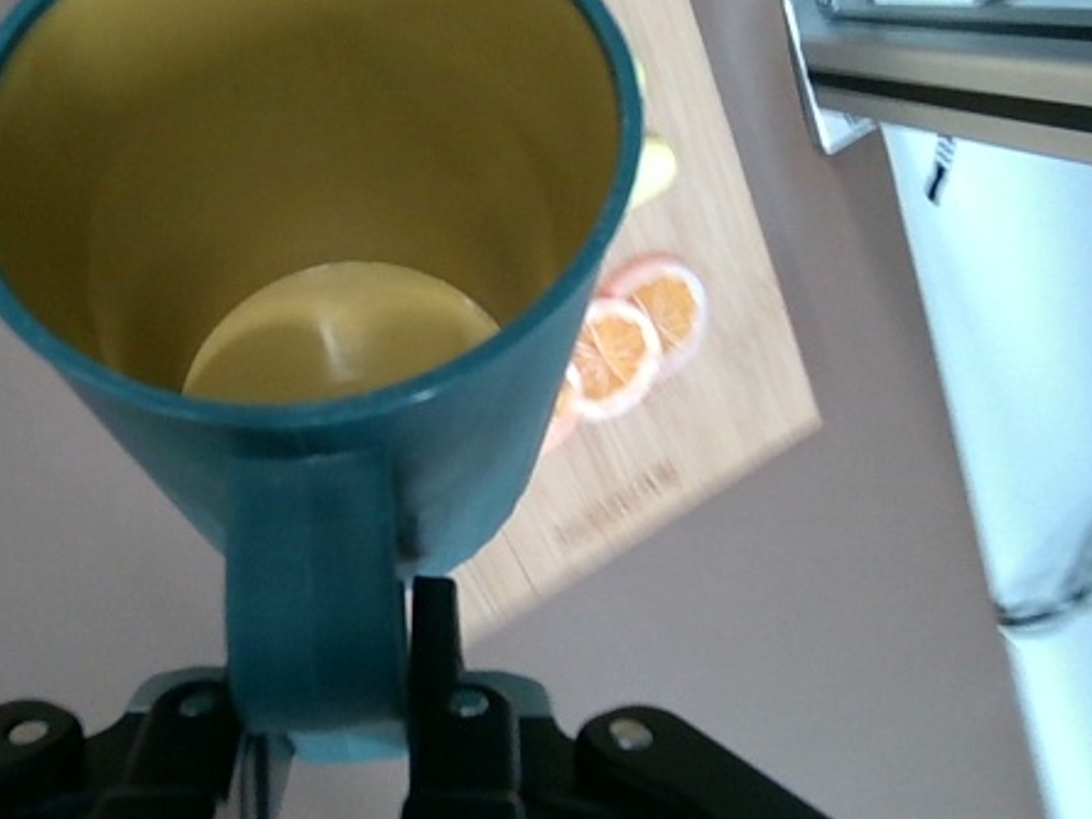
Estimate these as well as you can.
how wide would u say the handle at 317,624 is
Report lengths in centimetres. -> 1.9 cm
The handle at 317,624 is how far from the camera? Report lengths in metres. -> 0.097 m
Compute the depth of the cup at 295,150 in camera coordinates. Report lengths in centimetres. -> 15.7 cm
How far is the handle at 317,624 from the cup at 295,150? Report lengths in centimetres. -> 8.5 cm
